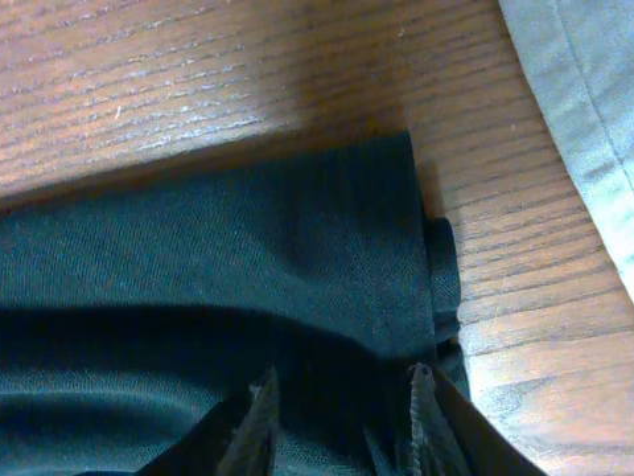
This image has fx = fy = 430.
the spot at pixel <276, 314> camera distance: 5.3 in
measured depth of the spot at pixel <266, 81>: 4.5 in
the spot at pixel <525, 97> camera depth: 4.4 in
the spot at pixel <505, 357> distance from the spot at pixel <12, 123>: 6.7 in
distance from camera to the spot at pixel <324, 168>: 4.6 in
the spot at pixel <505, 357> z distance from camera: 5.7 in
Distance (the spot at pixel <266, 81>, the spot at pixel <525, 97>): 2.7 in
estimated depth of the spot at pixel <222, 196>: 4.8 in
